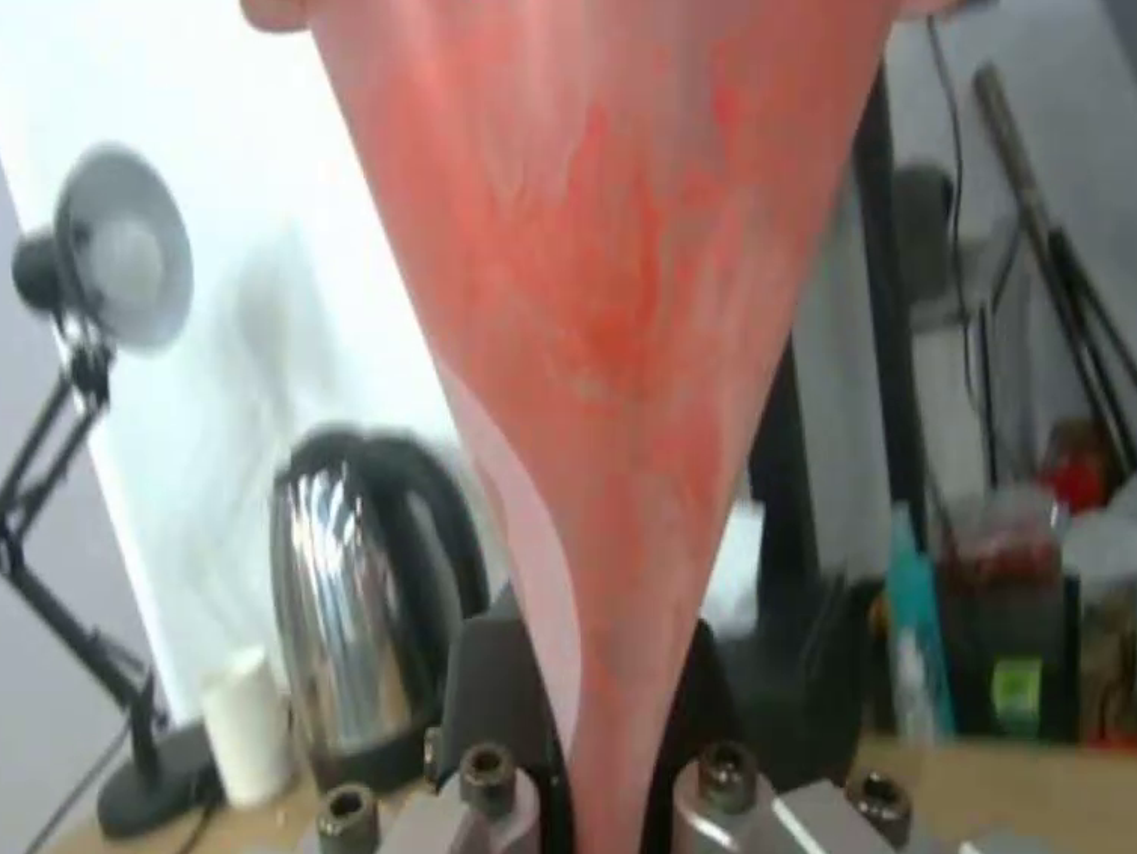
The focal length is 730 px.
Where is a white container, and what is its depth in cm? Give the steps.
Position in the image: (245, 705)
Edge pixels: (208, 740), (288, 717)
Span in the image = √((288 - 208)² + (740 - 717)²) = 83 px
Physical span ≈ 7.4 cm
Depth = focal length · physical span / span in the image = 730 · 7.4 / 83 = 65.1 cm
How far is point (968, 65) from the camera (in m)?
2.215
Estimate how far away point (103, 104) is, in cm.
84.3
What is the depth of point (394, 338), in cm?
69.0
